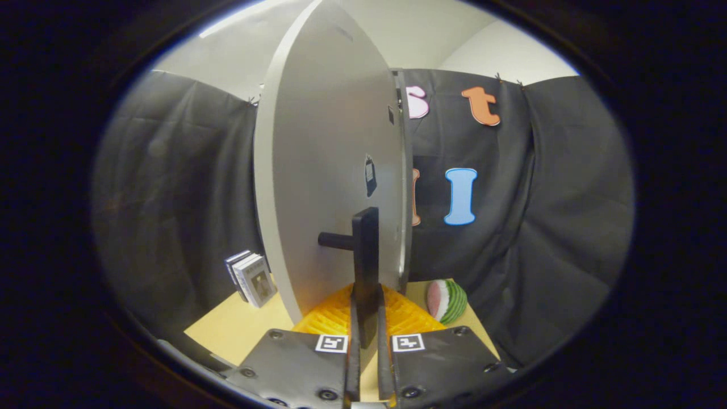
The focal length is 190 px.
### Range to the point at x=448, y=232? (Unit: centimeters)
Approx. 84.9 cm.

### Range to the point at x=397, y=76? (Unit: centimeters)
Approx. 34.1 cm.

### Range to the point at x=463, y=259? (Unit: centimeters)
Approx. 87.0 cm.

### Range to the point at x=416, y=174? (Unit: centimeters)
Approx. 81.0 cm.

